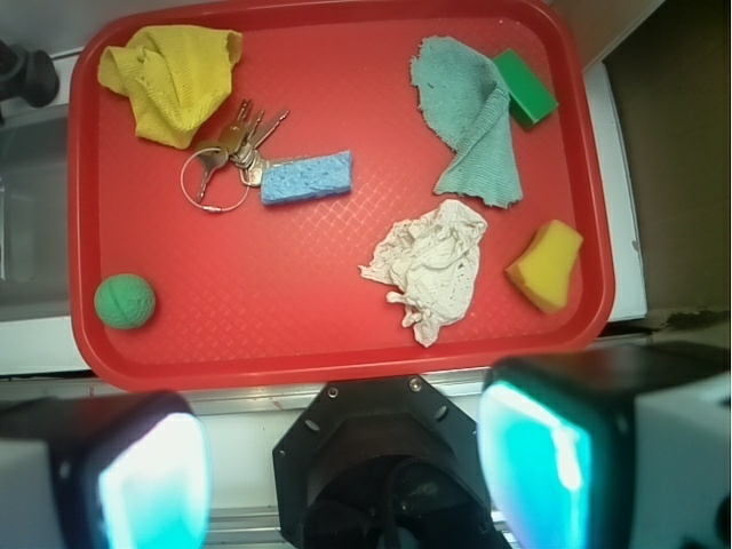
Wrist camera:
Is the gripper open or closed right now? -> It is open.
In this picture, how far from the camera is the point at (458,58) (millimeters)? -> about 287 mm
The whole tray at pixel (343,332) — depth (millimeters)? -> about 283 mm
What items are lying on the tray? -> Cloths, keys, sponges, a ball, a green block and a crumpled white item
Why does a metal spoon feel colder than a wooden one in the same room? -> Metal conducts heat away from your hand faster than wood does.
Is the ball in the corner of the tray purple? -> No, the ball is green.
